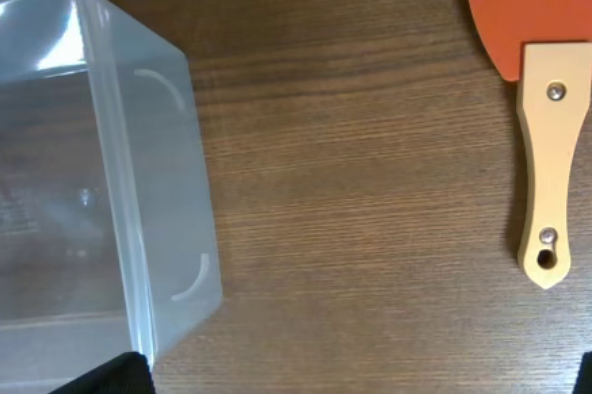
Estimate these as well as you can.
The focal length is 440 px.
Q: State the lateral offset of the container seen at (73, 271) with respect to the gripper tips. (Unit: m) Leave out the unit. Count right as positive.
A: -0.194
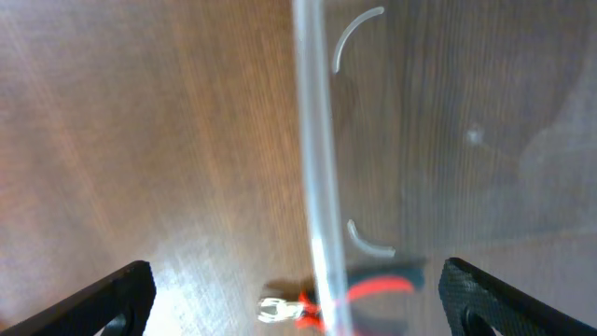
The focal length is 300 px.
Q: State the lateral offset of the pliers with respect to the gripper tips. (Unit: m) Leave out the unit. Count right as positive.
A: +0.065
